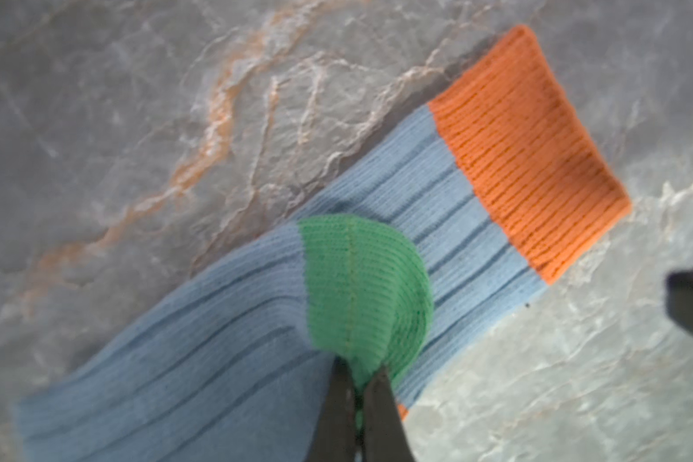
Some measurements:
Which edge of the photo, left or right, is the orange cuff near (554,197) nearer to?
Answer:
right
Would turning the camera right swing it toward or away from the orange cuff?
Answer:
toward
